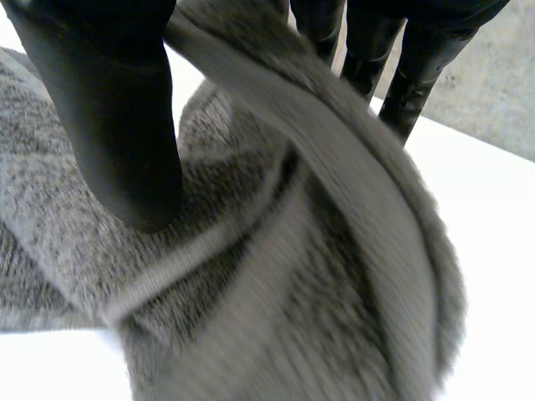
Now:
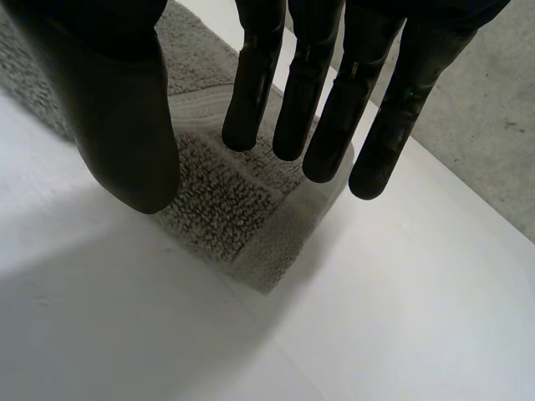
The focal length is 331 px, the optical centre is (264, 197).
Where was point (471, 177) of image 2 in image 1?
out of view
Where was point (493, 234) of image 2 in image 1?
out of view
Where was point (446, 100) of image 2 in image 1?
[517, 101]
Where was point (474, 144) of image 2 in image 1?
out of view
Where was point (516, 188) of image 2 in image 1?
out of view
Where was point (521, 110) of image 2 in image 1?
out of view
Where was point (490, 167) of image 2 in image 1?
out of view
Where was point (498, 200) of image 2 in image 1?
out of view
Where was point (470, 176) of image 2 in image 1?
out of view
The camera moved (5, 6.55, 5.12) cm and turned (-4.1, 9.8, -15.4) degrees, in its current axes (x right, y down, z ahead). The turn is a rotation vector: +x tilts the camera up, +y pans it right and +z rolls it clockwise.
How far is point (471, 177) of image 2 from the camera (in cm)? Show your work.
Match in image 1: out of view, so can't triangulate
Depth by eye ~ 54.9 cm
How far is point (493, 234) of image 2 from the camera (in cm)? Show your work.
Match in image 1: out of view, so can't triangulate
Depth by eye ~ 42.3 cm
